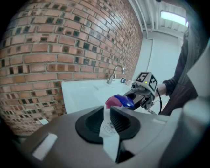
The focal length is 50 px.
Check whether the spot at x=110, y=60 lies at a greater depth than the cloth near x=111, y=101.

Yes.

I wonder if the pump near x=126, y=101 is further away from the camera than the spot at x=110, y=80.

No.

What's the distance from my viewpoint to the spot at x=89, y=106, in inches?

10.3 in.

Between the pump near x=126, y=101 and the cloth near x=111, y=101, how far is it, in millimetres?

50 mm.

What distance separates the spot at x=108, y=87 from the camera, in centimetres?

56.0 cm.

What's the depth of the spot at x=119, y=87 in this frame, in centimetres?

65.6 cm.

